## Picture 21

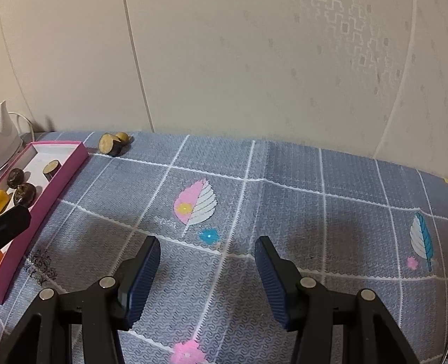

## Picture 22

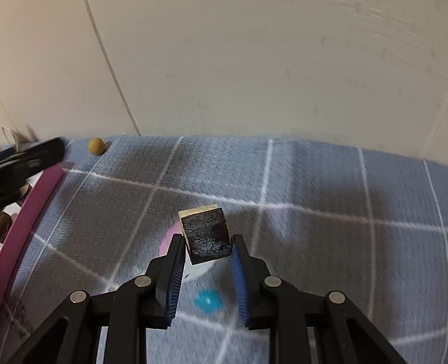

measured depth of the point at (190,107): 0.24 meters.
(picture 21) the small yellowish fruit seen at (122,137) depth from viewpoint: 0.32 meters.
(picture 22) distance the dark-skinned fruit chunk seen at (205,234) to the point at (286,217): 0.09 meters.
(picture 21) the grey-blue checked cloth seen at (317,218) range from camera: 0.23 meters.
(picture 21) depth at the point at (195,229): 0.23 meters.
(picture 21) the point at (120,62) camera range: 0.28 meters.
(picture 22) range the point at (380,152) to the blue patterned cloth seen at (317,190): 0.11 meters.
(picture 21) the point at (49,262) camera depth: 0.19 meters.
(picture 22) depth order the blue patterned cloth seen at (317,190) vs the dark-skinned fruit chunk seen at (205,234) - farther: The blue patterned cloth.
